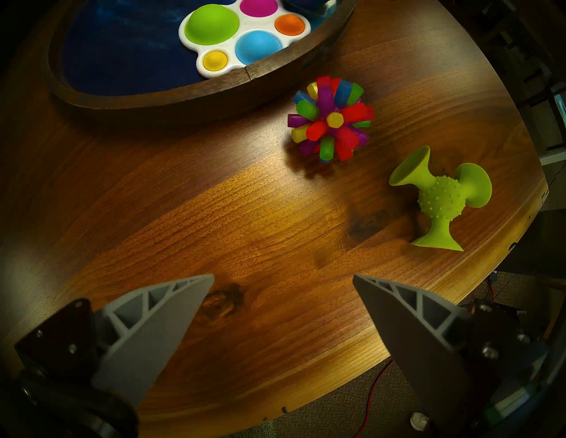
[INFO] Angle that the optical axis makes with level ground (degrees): 84
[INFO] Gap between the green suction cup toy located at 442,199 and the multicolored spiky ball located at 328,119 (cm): 4.8
